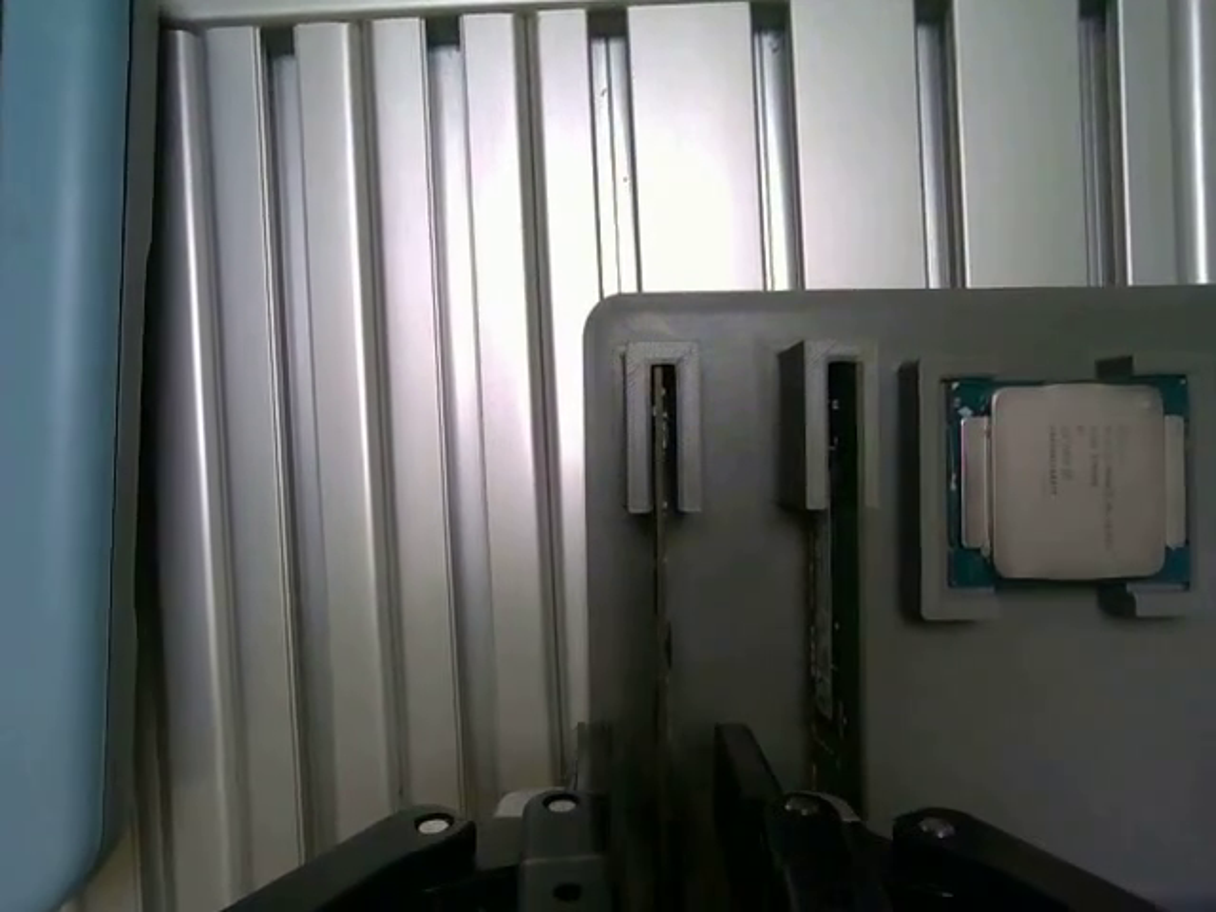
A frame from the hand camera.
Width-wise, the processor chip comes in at 1.5 in.
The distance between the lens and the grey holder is 6.9 in.
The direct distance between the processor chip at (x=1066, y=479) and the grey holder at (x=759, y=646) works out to 3.0 in.
